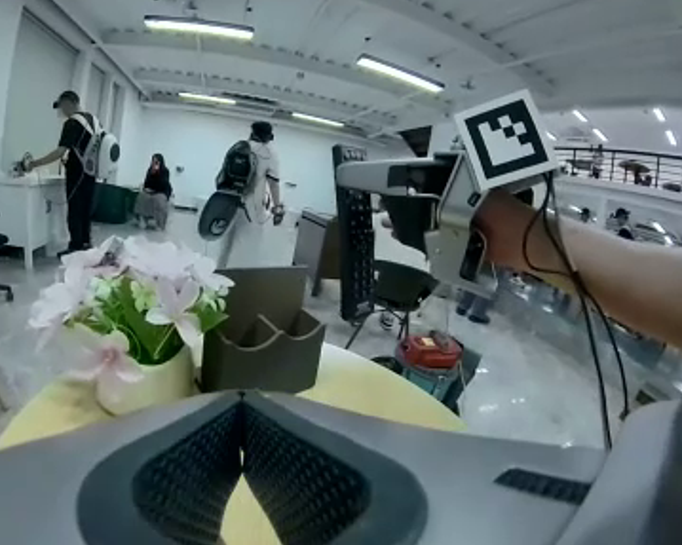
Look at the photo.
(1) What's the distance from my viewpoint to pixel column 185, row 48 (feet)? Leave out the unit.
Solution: 9.3
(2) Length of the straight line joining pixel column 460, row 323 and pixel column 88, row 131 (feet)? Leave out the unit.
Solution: 13.6
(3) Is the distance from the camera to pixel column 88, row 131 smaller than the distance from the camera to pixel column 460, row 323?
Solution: Yep.
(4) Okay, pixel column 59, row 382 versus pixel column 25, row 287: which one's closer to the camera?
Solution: pixel column 59, row 382
